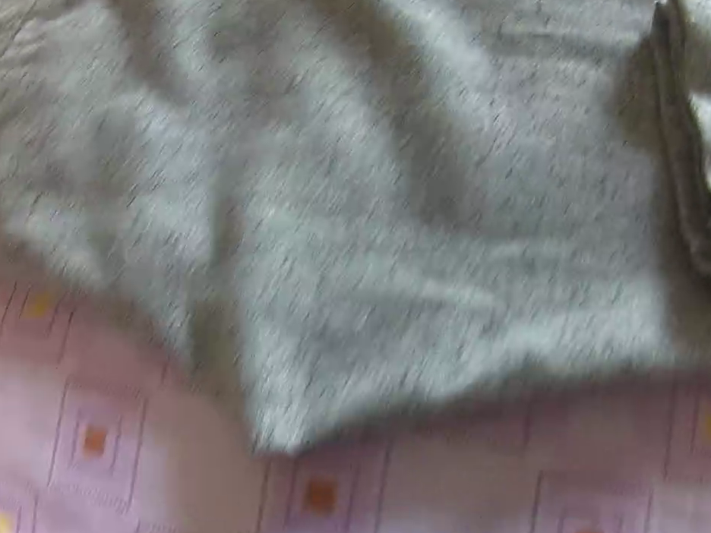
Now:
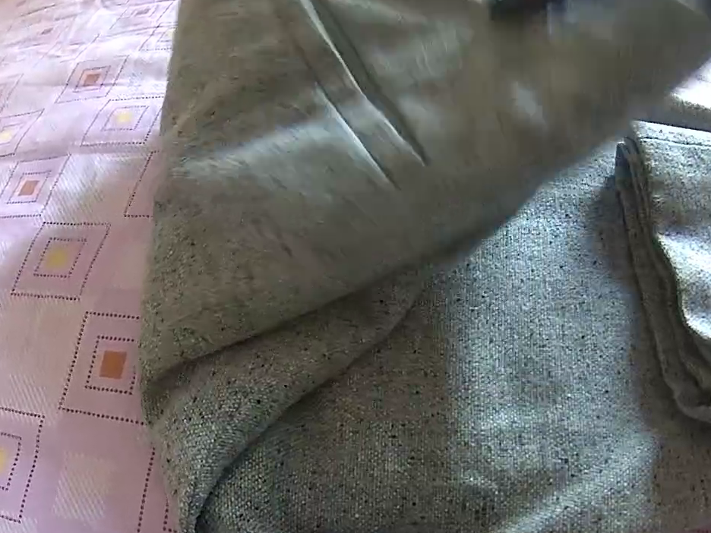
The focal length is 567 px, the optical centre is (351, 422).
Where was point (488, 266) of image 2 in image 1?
[513, 102]
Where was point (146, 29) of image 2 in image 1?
out of view
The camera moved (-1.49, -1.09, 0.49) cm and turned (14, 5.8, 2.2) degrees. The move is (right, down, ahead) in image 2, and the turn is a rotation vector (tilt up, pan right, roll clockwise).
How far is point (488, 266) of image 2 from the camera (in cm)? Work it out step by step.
In image 1: (513, 102)
Lens distortion: too large to triangulate
Depth ~ 17.5 cm
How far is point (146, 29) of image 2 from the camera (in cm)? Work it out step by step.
In image 1: out of view, so can't triangulate
Depth ~ 26.4 cm
